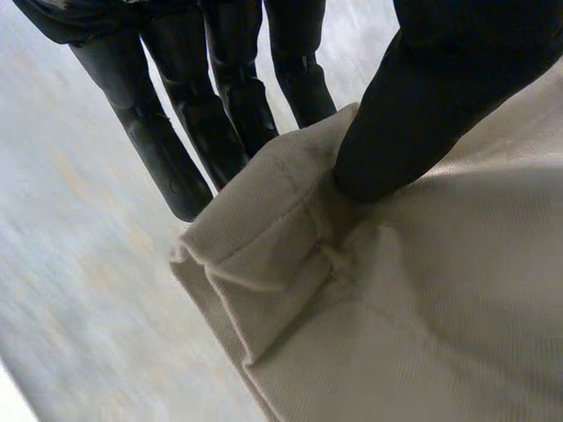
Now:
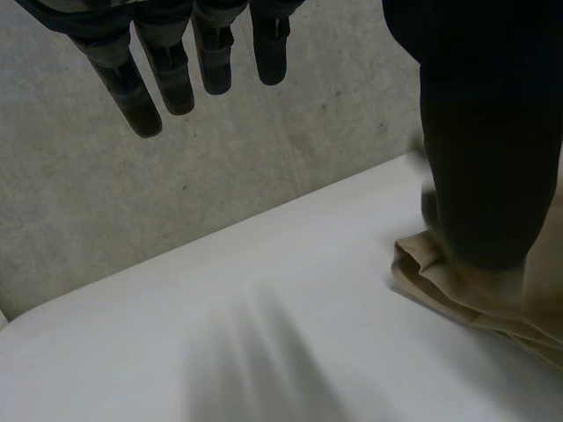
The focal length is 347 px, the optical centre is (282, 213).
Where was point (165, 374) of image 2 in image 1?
out of view
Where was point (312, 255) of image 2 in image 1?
out of view
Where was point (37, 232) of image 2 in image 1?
out of view
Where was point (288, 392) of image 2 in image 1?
out of view
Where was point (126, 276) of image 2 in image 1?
out of view
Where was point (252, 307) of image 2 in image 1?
out of view
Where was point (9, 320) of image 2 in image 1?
out of view
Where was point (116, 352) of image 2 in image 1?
out of view
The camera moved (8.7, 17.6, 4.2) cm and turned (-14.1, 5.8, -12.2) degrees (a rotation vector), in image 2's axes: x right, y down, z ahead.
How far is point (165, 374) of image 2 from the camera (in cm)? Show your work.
Same point in image 1: out of view, so can't triangulate
Depth ≈ 29.5 cm
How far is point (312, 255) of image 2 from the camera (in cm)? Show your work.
Same point in image 1: out of view, so can't triangulate
Depth ≈ 41.6 cm
